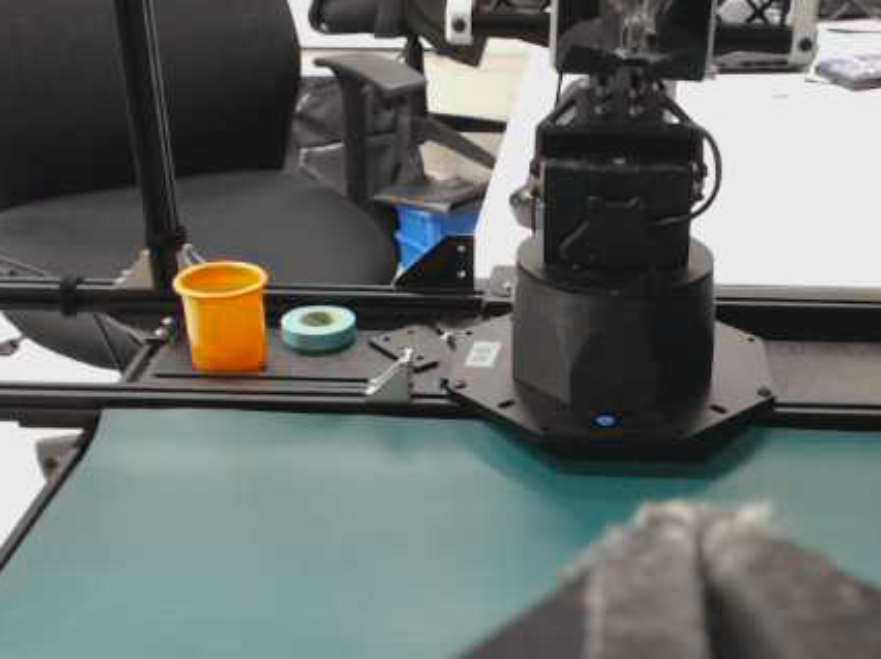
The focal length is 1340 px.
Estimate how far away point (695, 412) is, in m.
0.77
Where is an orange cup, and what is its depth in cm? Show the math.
Position in the image: (224, 315)
Edge pixels: (185, 318), (265, 318)
Size in the image = 265 - 185 = 80 px
Physical size ≈ 4.8 cm
Distance from the camera = focal length * physical size / size in the image = 1340 * 4.8 / 80 = 80.4 cm
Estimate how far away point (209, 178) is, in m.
2.04
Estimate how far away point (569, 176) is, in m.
0.69
